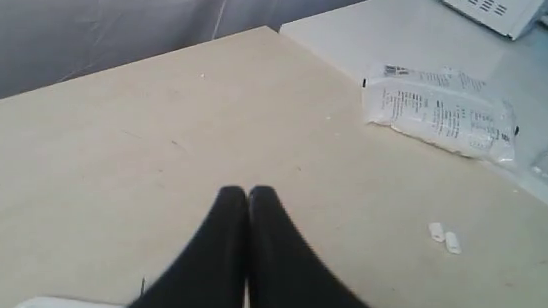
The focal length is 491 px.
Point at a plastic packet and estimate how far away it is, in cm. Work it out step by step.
Location: (440, 113)
Edge pixels: (364, 79), (517, 133)
Size in the image = sqrt((517 - 364)^2 + (133 - 79)^2) = 162 px
Actual size: about 28.9 cm
Depth = focal length * actual size / size in the image = 491 * 28.9 / 162 = 87.6 cm
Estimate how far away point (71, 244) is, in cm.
50.1
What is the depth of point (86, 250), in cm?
50.1
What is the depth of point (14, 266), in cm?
46.5
